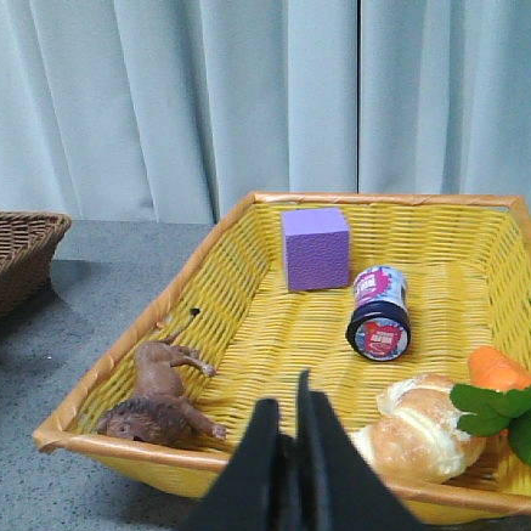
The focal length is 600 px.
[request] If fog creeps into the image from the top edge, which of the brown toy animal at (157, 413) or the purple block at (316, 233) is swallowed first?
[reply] the purple block
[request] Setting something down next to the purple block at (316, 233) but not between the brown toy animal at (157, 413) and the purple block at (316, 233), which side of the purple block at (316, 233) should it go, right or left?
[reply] right
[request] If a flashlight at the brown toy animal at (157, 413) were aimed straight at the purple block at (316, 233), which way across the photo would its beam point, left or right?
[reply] right
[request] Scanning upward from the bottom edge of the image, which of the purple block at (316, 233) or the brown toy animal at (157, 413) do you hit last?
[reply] the purple block
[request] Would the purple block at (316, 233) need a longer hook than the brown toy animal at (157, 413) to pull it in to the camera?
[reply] yes
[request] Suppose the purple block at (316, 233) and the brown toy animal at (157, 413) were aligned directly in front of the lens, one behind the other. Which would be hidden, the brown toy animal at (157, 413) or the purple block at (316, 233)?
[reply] the purple block
